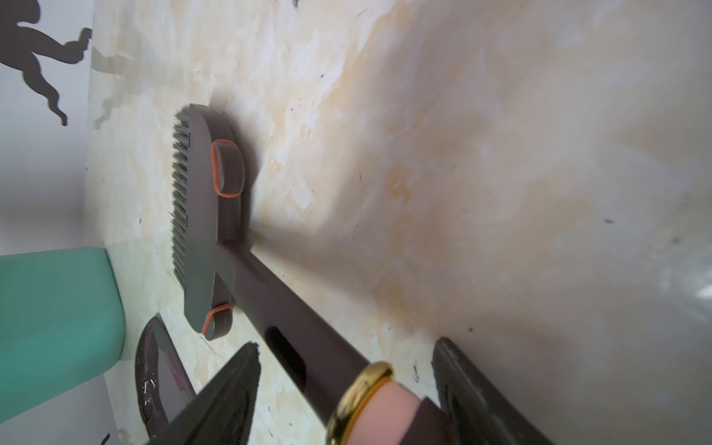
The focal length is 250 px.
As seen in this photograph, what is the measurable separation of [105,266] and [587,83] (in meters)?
0.597

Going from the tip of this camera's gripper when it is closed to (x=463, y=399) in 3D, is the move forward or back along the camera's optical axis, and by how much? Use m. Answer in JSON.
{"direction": "back", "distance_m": 0.025}

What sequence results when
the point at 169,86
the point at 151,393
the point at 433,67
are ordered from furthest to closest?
the point at 151,393, the point at 169,86, the point at 433,67

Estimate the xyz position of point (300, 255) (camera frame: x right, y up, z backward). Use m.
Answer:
(-0.025, -0.023, -0.141)

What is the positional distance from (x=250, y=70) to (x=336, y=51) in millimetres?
68

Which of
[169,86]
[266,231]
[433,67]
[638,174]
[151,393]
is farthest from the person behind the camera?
[151,393]

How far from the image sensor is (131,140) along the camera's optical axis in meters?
0.309

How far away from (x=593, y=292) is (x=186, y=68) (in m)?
0.273

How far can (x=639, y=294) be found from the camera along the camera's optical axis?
0.064m

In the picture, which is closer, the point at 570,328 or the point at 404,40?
the point at 570,328

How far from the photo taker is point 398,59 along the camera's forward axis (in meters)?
0.097

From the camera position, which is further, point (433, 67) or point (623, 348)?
point (433, 67)

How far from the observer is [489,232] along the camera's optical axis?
83mm

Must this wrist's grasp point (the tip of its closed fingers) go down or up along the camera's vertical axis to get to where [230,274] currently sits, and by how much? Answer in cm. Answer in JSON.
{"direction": "up", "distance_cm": 2.2}

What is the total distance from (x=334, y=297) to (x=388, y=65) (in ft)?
0.337

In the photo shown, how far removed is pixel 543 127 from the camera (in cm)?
7.3

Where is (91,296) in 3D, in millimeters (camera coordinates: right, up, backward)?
(-385, -122, -378)

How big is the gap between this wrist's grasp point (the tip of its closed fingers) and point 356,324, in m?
0.027

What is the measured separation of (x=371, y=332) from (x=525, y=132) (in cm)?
9.5

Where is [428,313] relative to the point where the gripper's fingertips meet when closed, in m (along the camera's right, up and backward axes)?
(0.034, 0.013, -0.004)

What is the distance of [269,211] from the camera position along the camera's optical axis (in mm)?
154

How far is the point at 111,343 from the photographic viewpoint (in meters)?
0.416

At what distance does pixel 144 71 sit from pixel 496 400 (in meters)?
0.368

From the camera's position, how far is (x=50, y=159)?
0.503 meters

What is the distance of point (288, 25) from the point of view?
0.131 meters

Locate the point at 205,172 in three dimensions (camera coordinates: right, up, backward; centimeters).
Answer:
(-8.2, 2.1, -14.6)
